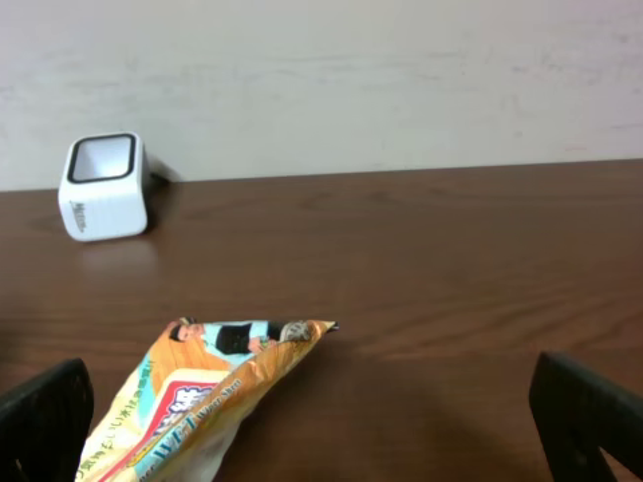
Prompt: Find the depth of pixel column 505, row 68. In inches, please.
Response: 21.5 in.

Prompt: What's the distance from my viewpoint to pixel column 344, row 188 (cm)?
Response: 56.3 cm.

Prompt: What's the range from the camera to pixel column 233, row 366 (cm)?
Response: 24.7 cm.

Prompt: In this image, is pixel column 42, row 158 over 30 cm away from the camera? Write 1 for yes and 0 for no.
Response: 1

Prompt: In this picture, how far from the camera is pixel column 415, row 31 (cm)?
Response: 51.8 cm.

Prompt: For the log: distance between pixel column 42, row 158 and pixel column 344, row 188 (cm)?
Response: 41.6 cm.

